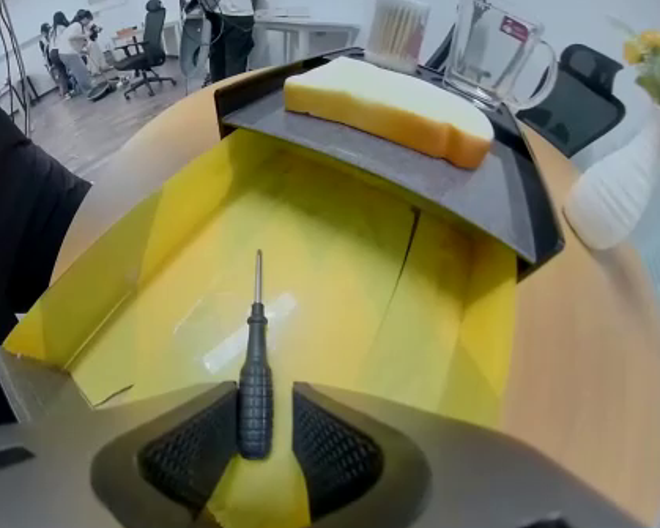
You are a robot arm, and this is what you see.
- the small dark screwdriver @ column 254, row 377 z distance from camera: 10 cm.
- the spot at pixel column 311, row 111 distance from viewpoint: 14 cm.
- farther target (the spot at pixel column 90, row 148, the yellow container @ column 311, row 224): The spot at pixel column 90, row 148.
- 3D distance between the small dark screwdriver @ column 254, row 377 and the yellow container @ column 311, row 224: 11 cm.
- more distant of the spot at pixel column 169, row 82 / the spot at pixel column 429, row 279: The spot at pixel column 169, row 82.
